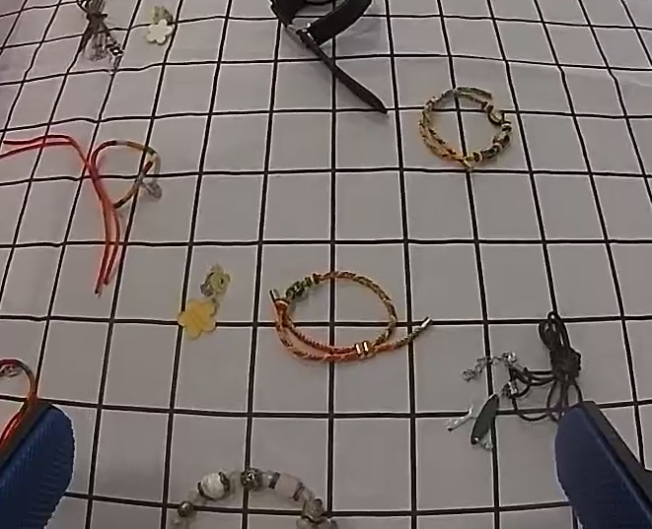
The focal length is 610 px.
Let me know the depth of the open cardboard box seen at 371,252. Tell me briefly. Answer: I don't see the open cardboard box anywhere in the frame.
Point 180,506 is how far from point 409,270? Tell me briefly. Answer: Roughly 16.5 cm.
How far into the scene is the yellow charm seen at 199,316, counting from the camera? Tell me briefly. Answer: Depth: 30.8 cm.
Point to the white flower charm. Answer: 159,28
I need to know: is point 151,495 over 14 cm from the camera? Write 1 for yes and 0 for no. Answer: 1
